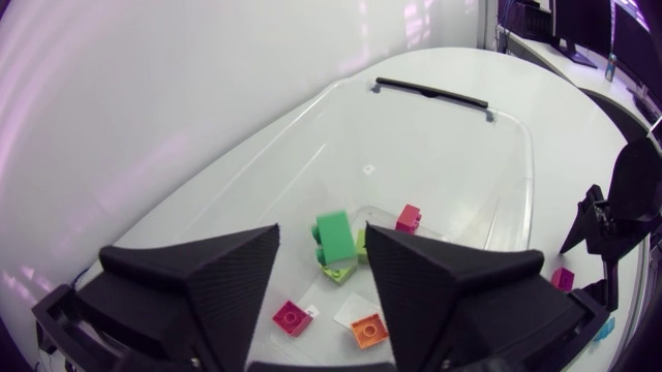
The spot at pixel (175, 25) to the spot at pixel (186, 146), how far (inches)? Leave out the unit.
Answer: 9.7
How much distance separates the camera from the black handle @ (429, 93) (inches)? Leave out the unit.
Answer: 6.9
Between the spot at pixel (175, 25) and the spot at pixel (307, 197), which is further from where the shot was taken?
Answer: spot at pixel (175, 25)
From the camera's viewpoint, is the spot at pixel (233, 52) closer in than the spot at pixel (137, 87)? Answer yes or no.
Answer: No.
distance camera the spot at pixel (312, 54)
[inches] Leave out the unit.
Answer: 20.4
